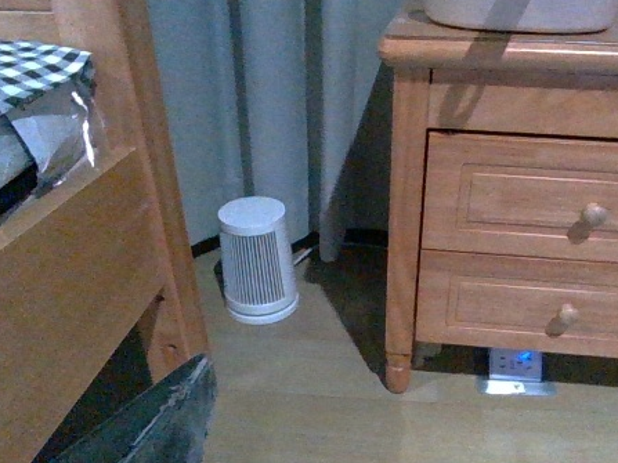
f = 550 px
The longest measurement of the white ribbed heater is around 21.0 centimetres.
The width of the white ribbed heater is 10.9 centimetres.
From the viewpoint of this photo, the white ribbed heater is 87.0 centimetres away.
